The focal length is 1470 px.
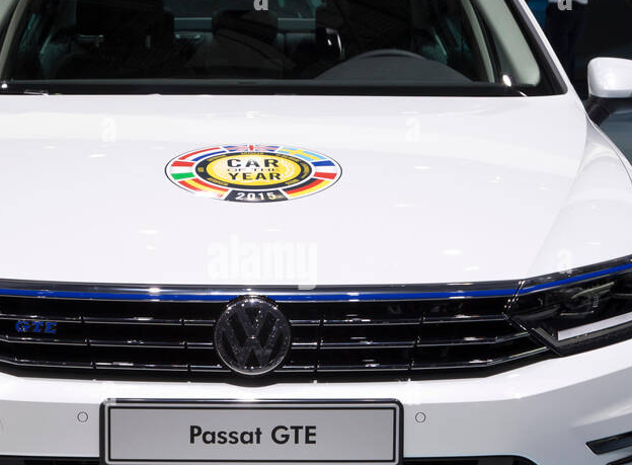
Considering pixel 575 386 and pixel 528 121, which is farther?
pixel 528 121

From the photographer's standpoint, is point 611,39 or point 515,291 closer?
point 515,291

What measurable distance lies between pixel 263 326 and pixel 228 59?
1.32 meters

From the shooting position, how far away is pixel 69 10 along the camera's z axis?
12.3ft

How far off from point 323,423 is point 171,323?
0.30 metres

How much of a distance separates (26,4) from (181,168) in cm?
125

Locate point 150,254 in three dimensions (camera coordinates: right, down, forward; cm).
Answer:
(-28, 4, 246)

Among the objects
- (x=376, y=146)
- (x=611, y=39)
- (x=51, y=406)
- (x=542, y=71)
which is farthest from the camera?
(x=611, y=39)

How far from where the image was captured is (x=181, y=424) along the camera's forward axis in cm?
239

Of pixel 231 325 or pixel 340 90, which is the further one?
pixel 340 90

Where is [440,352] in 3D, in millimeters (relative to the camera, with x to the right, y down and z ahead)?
(208, 201, 2467)

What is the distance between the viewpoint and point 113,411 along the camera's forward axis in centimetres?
238

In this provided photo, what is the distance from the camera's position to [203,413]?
2391mm

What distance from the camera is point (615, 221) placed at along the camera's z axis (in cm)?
270

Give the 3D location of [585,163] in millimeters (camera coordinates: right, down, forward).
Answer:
(535, -136, 2941)

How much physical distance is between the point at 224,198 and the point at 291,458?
51 centimetres

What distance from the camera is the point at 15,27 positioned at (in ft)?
12.5

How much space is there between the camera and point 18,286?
242 centimetres

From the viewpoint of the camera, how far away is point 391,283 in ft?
8.01

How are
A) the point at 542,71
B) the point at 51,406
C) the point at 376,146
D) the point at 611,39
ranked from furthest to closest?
1. the point at 611,39
2. the point at 542,71
3. the point at 376,146
4. the point at 51,406

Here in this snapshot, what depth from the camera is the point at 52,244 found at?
249 centimetres

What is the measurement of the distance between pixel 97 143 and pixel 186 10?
2.95ft

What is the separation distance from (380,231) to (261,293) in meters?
0.27
